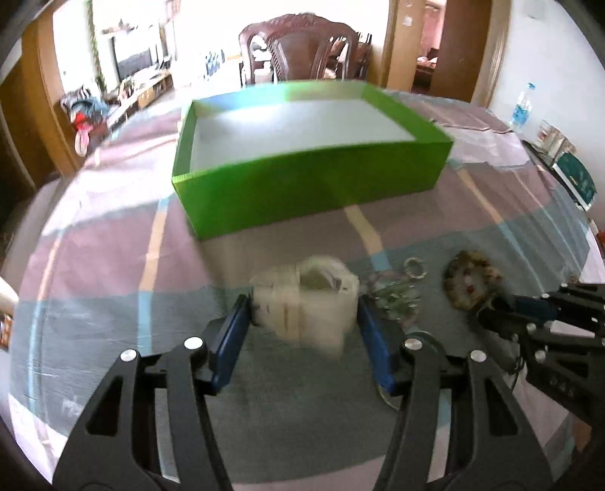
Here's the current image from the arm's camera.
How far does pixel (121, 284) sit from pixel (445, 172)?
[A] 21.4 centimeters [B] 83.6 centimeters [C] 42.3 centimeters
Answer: [C]
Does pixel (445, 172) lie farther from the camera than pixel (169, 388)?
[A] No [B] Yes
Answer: [B]
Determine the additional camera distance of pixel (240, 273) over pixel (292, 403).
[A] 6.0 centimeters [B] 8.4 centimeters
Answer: [A]
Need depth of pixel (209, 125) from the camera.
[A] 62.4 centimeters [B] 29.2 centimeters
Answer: [B]
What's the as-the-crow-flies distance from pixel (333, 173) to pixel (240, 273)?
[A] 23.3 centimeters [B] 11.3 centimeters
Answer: [B]
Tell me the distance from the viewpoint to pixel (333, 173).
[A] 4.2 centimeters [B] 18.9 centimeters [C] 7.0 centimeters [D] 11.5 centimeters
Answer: [B]
